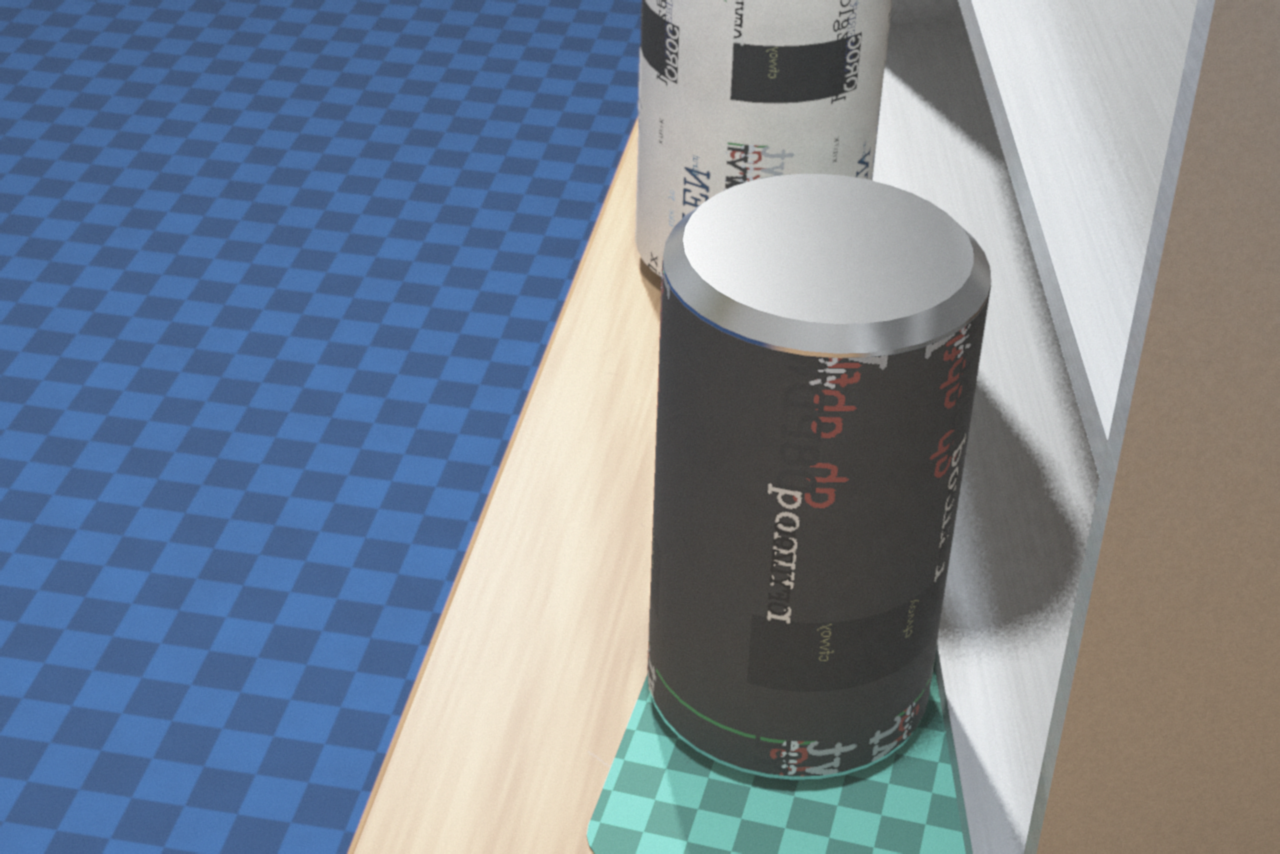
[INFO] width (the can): 2.5 inches
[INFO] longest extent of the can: 5.2 inches
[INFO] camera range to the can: 15.4 inches
